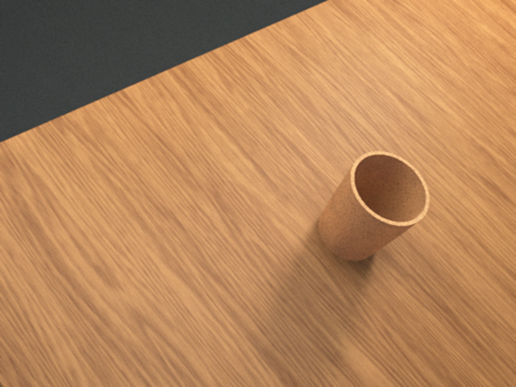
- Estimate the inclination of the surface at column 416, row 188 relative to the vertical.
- 1°
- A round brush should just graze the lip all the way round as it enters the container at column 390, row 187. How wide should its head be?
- 86 millimetres
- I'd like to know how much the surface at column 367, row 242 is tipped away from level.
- 86°
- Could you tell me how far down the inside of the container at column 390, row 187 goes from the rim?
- 102 millimetres
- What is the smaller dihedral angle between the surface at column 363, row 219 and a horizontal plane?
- 88°
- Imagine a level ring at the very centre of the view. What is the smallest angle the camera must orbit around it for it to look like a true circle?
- 34°
